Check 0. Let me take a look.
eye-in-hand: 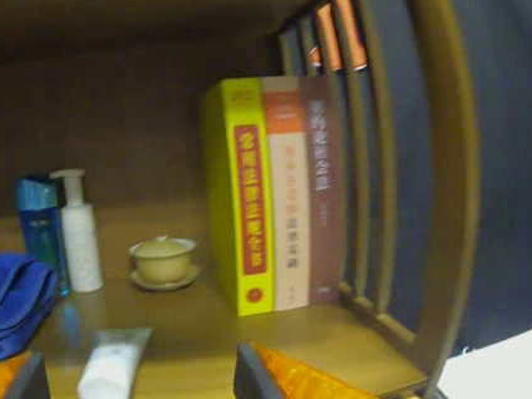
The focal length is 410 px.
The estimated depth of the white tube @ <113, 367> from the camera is 0.260 metres.
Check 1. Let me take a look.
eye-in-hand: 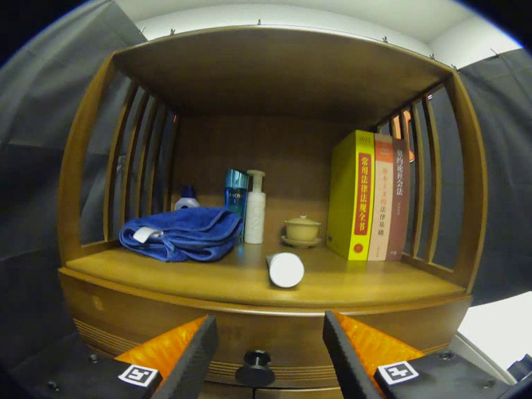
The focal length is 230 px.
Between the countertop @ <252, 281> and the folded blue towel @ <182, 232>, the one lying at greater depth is the folded blue towel.
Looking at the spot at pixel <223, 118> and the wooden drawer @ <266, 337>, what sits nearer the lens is the wooden drawer @ <266, 337>.
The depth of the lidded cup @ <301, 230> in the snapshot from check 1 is 0.481 metres.
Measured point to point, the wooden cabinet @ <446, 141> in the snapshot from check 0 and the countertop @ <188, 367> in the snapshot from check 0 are 0.284 metres apart.
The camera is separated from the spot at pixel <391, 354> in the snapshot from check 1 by 0.071 metres.
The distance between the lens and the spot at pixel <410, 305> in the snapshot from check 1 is 0.188 metres.
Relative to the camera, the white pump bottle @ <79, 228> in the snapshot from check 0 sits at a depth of 0.484 metres.
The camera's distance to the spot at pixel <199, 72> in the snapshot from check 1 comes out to 0.352 metres.
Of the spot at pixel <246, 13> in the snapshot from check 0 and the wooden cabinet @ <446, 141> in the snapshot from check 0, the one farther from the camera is the spot at pixel <246, 13> in the snapshot from check 0.
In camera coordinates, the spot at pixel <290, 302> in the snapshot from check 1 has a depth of 0.201 metres.
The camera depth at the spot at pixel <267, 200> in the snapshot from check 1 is 0.564 metres.
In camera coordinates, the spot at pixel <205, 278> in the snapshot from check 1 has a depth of 0.254 metres.
